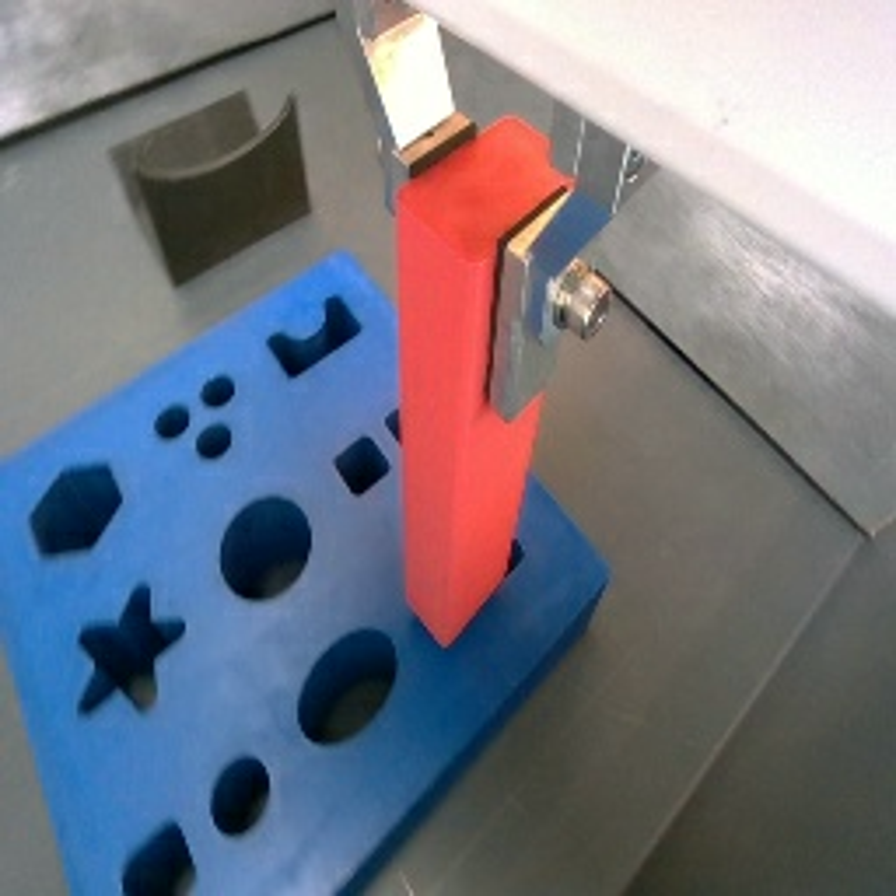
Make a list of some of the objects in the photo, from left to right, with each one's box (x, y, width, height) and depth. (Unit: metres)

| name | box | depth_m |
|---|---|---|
| blue shape sorter board | [0, 256, 606, 640] | 0.233 |
| gray curved block | [112, 94, 196, 190] | 0.392 |

